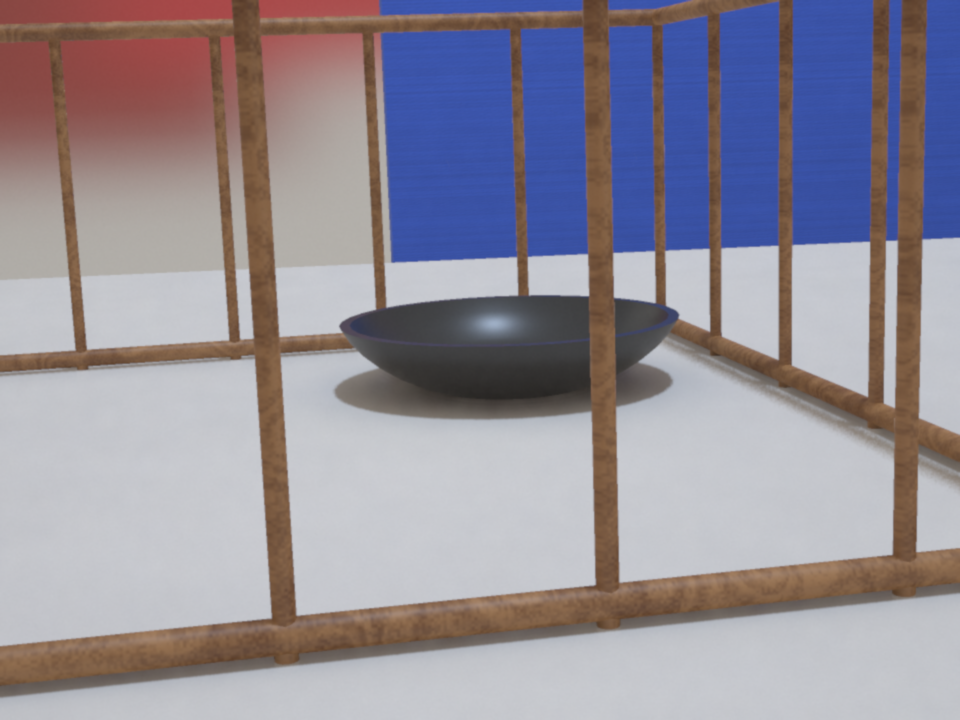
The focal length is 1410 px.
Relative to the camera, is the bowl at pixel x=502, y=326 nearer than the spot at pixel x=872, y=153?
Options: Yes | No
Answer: No
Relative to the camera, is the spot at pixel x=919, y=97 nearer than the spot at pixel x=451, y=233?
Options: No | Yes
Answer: Yes
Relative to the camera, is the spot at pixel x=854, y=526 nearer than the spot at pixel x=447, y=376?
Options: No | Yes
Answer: Yes
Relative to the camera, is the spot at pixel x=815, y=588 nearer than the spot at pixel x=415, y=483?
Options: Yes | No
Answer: Yes
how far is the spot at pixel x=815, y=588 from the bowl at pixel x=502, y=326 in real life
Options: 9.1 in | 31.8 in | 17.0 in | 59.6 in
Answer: 9.1 in
